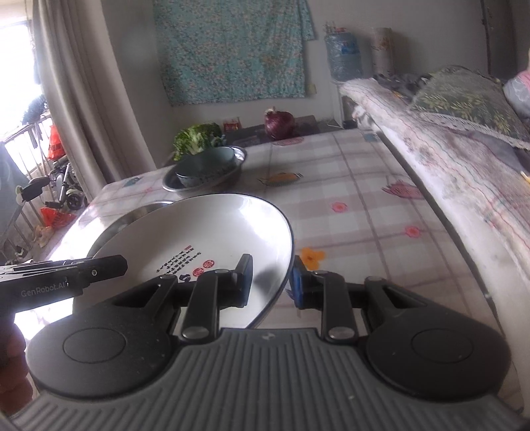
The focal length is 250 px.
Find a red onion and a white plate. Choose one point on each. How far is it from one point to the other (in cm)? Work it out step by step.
Red onion: pixel (280, 124), depth ~ 69.1 cm
White plate: pixel (225, 226), depth ~ 19.1 cm
Gap in the image plane ~ 24.9 cm
Depth gap = 69.1 - 19.1 = 50.0 cm
Distance = sqrt(gap in the image plane**2 + depth gap**2) = sqrt(24.9**2 + 50.0**2) = 55.9 cm
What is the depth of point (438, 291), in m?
0.189
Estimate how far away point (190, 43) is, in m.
1.723
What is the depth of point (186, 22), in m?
1.618
